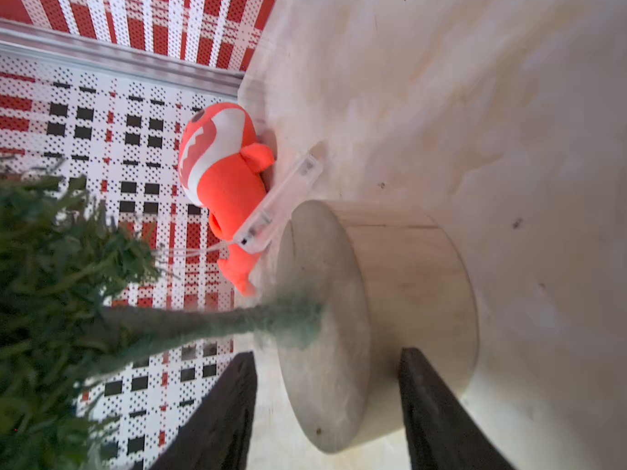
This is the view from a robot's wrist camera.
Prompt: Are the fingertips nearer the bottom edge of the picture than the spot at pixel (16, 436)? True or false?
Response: false

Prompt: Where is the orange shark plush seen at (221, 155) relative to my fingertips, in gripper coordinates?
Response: left by 11.9 cm, down by 2.5 cm and forward by 27.2 cm

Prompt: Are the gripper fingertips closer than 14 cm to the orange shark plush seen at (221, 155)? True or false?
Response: false

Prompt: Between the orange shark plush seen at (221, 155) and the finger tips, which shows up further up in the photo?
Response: the orange shark plush seen at (221, 155)

